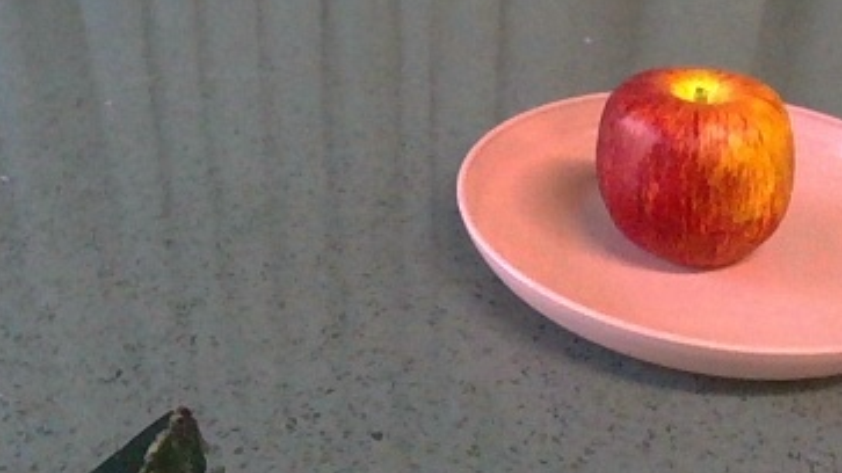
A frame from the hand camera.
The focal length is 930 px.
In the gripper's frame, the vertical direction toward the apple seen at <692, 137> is down.
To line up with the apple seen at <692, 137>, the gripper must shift right.
